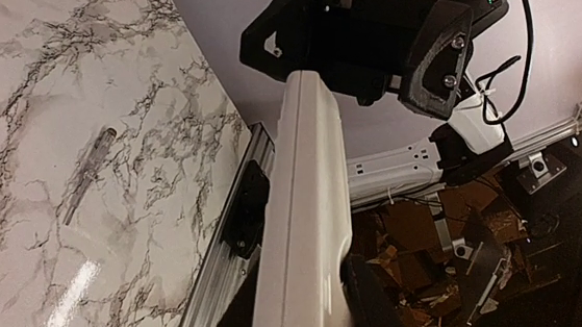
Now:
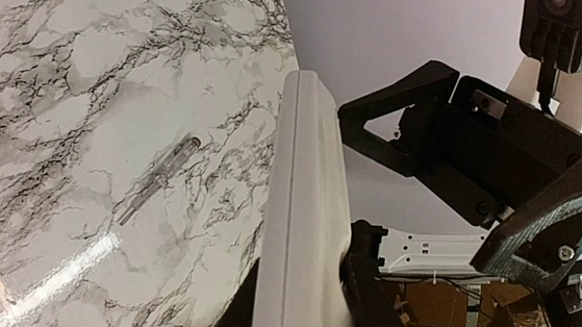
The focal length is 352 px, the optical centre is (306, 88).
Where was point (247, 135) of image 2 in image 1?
[160, 115]
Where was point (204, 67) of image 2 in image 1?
[101, 64]
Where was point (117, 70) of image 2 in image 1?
[22, 89]
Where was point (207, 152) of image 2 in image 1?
[126, 139]
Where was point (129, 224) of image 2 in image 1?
[74, 222]
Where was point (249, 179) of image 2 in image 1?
[175, 154]
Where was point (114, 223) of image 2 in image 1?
[60, 225]
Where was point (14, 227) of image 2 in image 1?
out of view
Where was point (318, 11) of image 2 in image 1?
out of view
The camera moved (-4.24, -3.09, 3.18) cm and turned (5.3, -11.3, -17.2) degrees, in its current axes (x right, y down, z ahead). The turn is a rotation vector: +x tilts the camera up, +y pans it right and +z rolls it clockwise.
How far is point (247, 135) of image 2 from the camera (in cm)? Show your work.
Same point in image 1: (160, 115)
Lens distortion: too large to triangulate
Depth ≈ 47.5 cm
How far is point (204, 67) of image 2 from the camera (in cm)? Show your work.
Same point in image 1: (101, 64)
Lens distortion: too large to triangulate
Depth ≈ 41.4 cm
